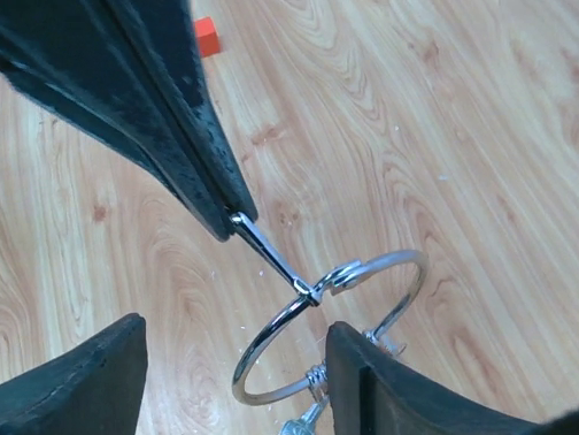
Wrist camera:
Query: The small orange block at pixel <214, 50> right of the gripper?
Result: No
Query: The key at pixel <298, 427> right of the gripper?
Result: Yes
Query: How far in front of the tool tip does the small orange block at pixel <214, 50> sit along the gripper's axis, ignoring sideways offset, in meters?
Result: Approx. 0.420 m
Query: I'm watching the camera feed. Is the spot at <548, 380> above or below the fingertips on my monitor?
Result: Below
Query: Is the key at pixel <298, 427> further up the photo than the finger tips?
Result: No
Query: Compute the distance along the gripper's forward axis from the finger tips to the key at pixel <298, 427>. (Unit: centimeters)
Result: Approx. 5.5 cm
